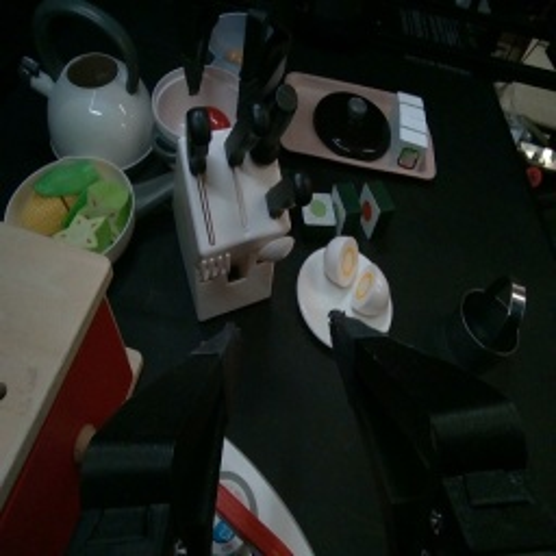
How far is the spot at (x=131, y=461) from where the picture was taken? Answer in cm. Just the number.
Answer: 6.9
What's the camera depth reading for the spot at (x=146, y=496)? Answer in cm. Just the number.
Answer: 6.9
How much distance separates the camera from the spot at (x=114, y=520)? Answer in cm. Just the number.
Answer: 6.8
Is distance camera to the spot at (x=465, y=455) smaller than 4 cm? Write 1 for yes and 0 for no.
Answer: 0
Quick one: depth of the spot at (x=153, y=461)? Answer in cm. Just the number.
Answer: 7.0
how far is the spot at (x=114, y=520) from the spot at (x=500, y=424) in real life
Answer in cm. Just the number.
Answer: 8.2
